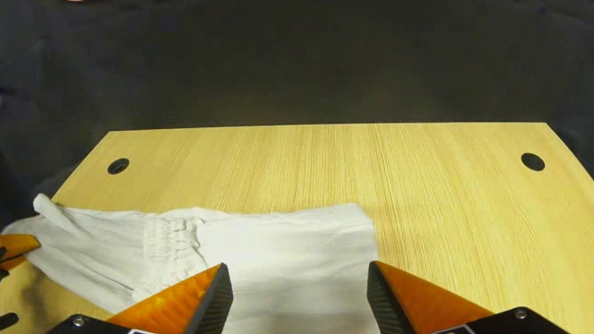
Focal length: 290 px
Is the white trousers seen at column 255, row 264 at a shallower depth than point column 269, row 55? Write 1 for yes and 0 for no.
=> 1
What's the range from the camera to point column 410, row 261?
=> Somewhere near 13.8 in.
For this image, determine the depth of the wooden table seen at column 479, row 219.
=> 14.8 in or so.
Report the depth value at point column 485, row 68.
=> I'd estimate 16.5 in.
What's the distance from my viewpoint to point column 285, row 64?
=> About 18.6 in.
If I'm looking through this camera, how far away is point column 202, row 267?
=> Its depth is about 12.8 in.
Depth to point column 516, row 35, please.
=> Roughly 13.4 in from the viewpoint.
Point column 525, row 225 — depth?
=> Its depth is about 13.6 in.
